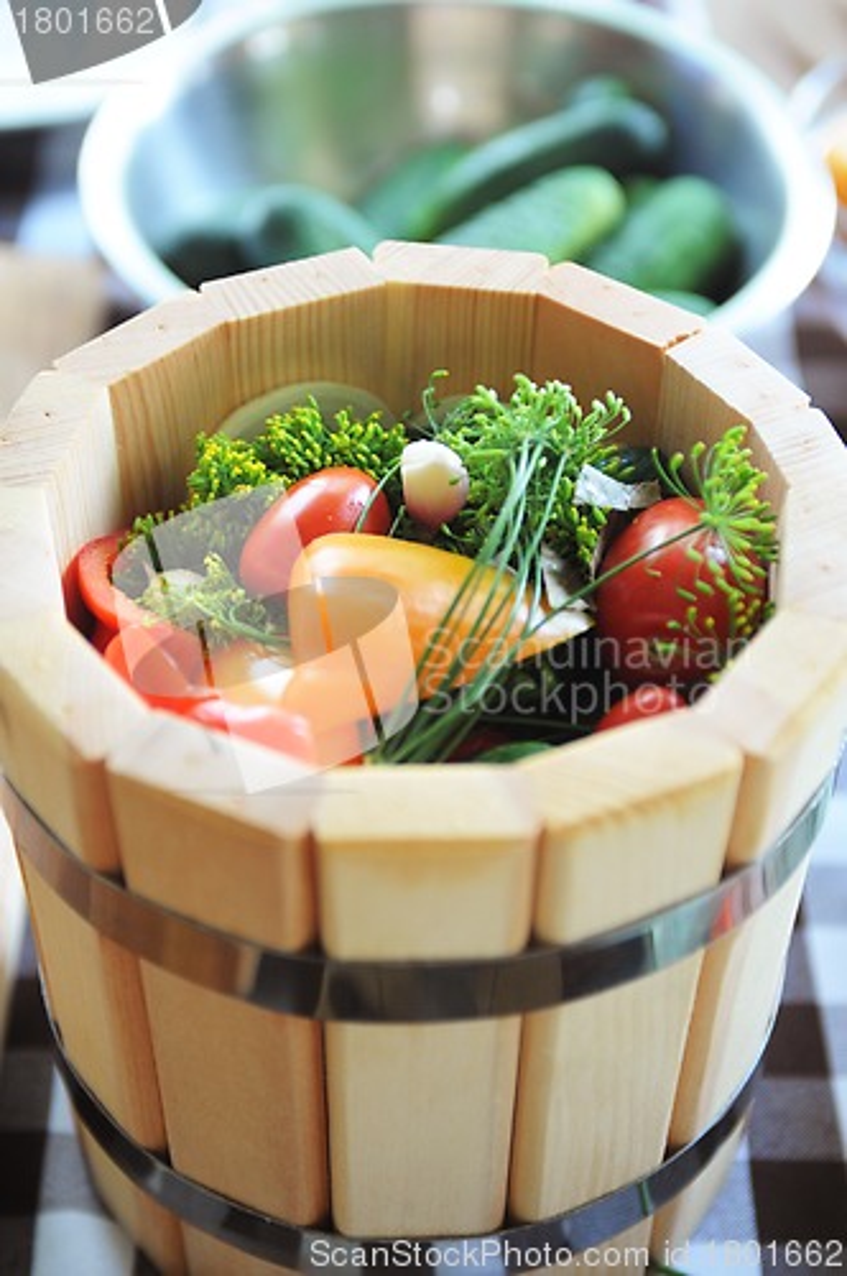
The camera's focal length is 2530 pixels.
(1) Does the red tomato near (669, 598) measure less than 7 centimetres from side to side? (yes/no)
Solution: yes
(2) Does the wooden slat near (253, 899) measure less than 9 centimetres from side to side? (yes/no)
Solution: yes
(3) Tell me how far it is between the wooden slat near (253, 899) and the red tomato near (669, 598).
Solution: about 18.2 centimetres
